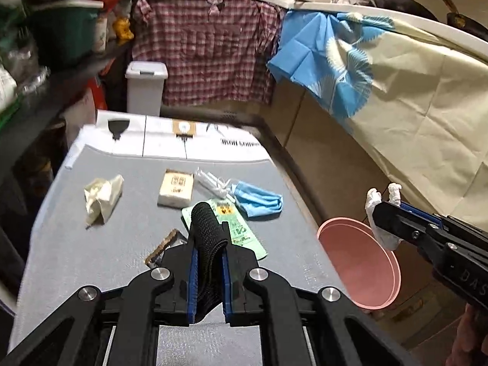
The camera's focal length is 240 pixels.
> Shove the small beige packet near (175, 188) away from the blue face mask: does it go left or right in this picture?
Left.
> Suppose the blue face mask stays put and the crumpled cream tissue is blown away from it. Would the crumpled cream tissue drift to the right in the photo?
No.
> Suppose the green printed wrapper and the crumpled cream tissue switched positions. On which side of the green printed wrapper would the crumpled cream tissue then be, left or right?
Right.
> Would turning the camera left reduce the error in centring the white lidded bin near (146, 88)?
Yes.
